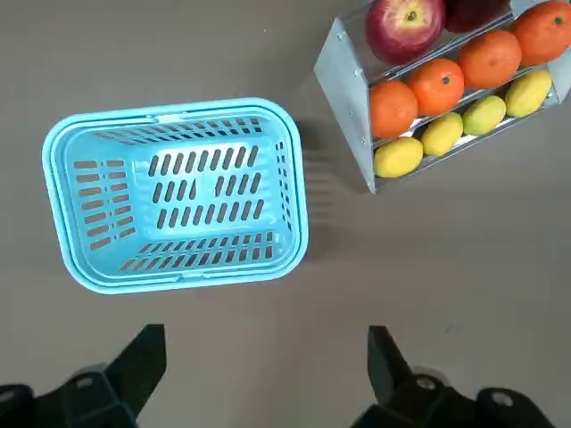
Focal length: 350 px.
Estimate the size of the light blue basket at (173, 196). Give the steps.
True span ~ 31.9 cm
Edge pixels: (52, 209), (303, 184)
Apparent span = sqrt((303 - 52)**2 + (209 - 184)**2) = 252 px
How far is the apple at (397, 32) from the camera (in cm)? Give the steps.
True span ~ 7.3 cm
Edge pixels: (366, 32), (440, 32)
Apparent span = 440 - 366 = 74 px
Depth = focal length * true span / apparent span = 350 * 7.3 / 74 = 34.5 cm
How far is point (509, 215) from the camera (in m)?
0.635
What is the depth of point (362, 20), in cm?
38.6
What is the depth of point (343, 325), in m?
0.664
